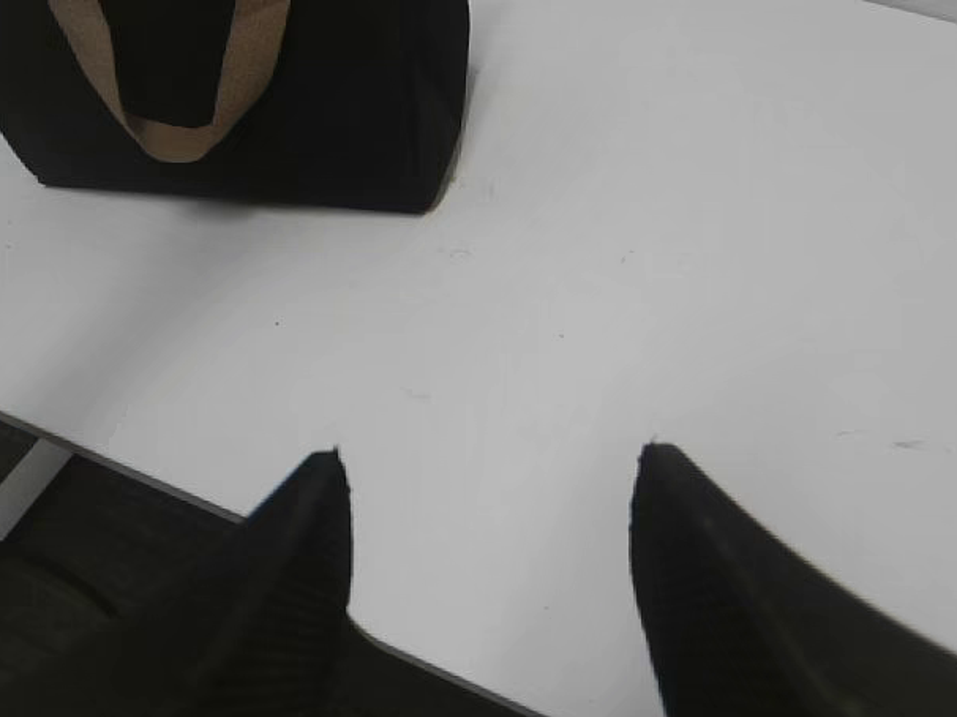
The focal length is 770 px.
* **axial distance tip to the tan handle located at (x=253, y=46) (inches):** 12.5
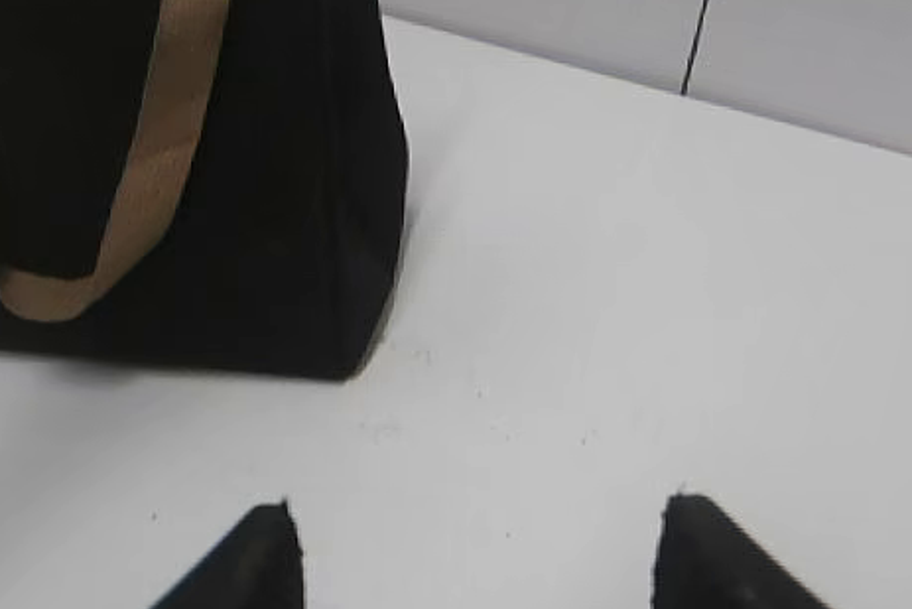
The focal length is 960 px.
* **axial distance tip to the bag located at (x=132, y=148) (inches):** 12.1
